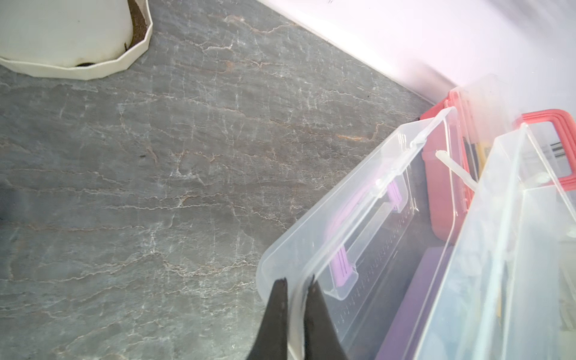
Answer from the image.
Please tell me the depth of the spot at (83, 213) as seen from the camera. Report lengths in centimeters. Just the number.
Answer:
17.6
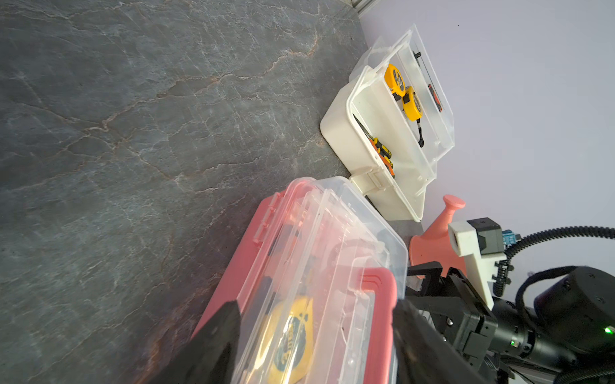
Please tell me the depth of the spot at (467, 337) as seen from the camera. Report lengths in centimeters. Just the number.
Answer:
22.7
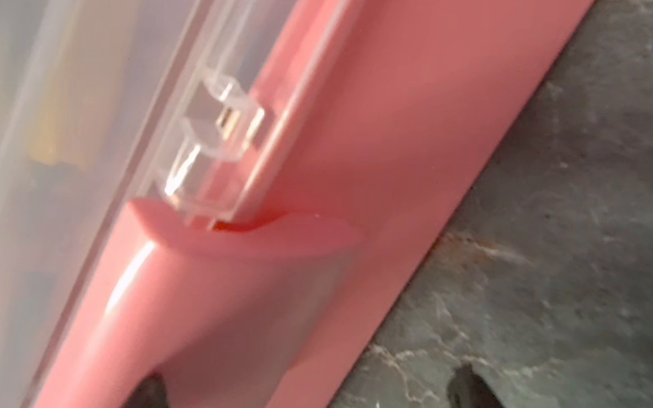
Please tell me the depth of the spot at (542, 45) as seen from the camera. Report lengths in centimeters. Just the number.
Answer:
12.0
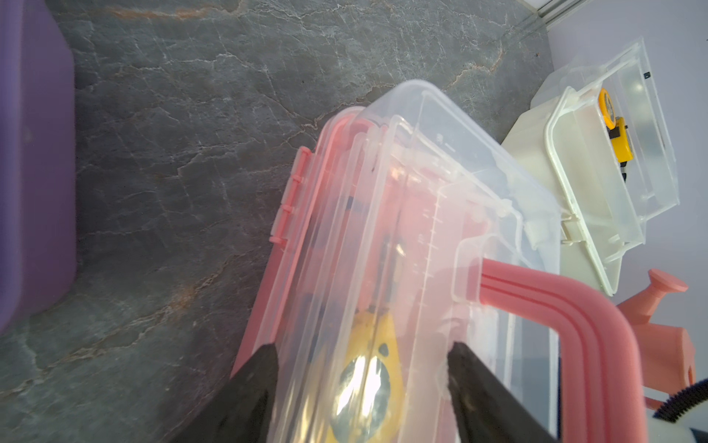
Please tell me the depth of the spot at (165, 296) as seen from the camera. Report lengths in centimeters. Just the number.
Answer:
14.9
